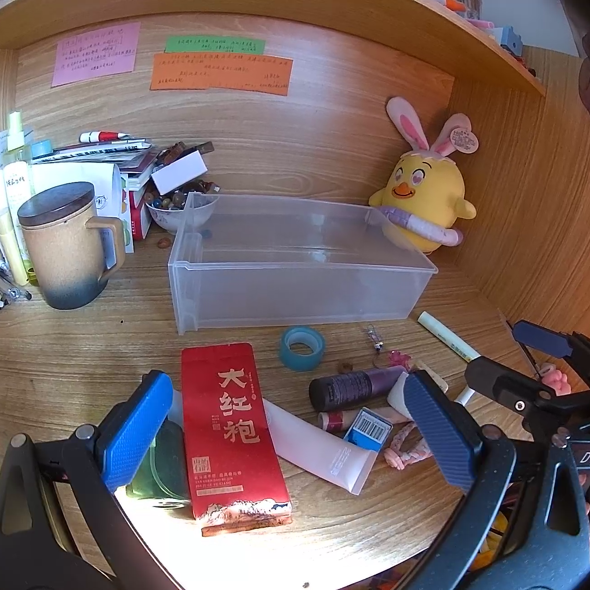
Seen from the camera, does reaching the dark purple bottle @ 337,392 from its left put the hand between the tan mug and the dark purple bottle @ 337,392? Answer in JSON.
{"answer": "yes"}
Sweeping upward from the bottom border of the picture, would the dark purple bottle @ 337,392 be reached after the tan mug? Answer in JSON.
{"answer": "no"}
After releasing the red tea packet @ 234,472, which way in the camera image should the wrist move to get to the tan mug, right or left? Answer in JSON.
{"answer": "left"}
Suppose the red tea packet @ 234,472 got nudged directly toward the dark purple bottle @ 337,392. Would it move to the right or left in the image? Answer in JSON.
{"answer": "right"}
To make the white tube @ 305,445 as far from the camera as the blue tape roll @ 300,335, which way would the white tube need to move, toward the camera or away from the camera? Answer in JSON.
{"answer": "away from the camera"}
